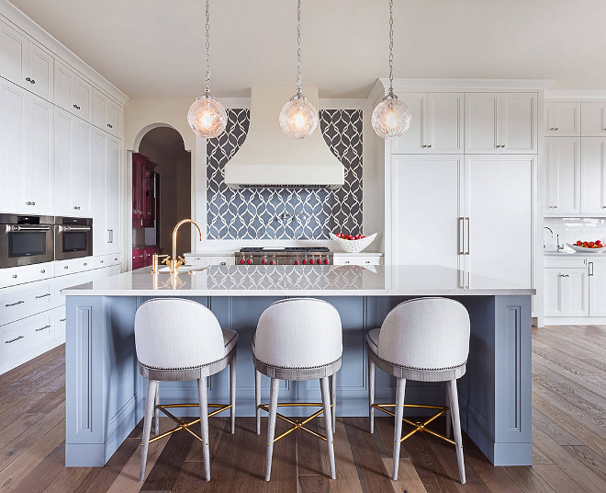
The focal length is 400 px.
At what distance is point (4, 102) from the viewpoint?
2949mm

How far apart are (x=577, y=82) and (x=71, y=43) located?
17.2ft

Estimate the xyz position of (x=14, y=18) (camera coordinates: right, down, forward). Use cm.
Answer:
(-220, -173, 303)

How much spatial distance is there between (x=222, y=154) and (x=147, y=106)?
115 centimetres

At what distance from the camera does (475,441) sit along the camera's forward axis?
2.06 meters

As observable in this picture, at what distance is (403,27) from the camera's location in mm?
3271

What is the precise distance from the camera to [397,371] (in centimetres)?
174

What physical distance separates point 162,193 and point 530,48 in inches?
263

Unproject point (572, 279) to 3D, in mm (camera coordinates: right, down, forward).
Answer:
(3110, 376, 4574)

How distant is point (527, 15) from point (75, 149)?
4185mm

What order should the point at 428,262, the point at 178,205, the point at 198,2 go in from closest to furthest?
the point at 198,2 < the point at 428,262 < the point at 178,205

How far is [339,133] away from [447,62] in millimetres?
1540

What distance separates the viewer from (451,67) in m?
4.07

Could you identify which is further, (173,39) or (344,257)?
(344,257)

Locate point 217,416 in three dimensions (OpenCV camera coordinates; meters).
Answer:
(-0.51, 1.01, 2.36)

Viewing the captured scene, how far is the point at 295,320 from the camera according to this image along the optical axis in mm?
1647

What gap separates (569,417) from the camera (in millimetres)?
2348

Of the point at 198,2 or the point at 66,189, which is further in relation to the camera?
the point at 66,189

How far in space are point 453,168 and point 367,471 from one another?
3.47m

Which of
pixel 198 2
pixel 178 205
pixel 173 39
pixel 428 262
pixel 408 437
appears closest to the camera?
pixel 408 437

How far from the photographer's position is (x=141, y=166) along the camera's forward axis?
5.41m

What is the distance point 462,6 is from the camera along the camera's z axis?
9.85 feet
